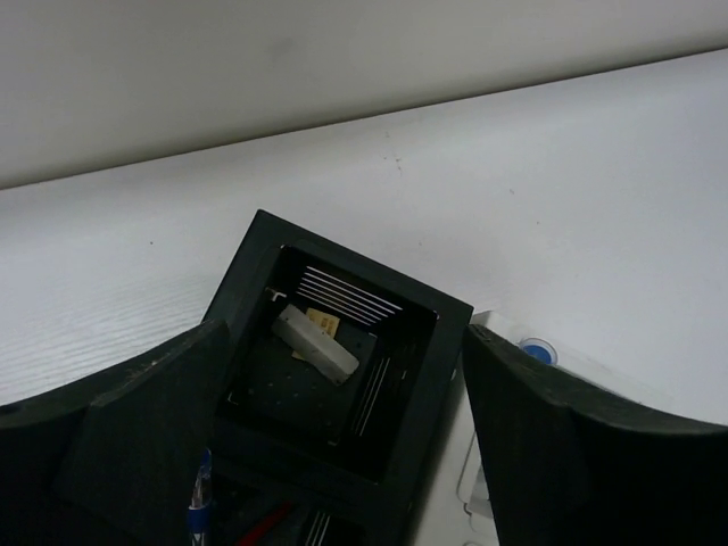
Question: Is point (372, 334) at less than 130 millimetres from the camera? Write 1 for yes and 0 for no.
Answer: 0

Question: Looking at this photo, what's the depth of point (60, 284)?
Answer: 277 millimetres

Question: For this image, determine the depth of point (400, 366).
Answer: 219 millimetres

Question: Point (498, 152) is how far from the camera?
Answer: 373 millimetres

Question: Can you estimate how far point (60, 284) is from point (498, 152)?
Answer: 338 millimetres

Question: Distance of point (155, 66) from the lens?
Answer: 228 millimetres

Question: Which is closest to the camera between point (535, 476) and point (357, 427)?
Answer: Point (535, 476)

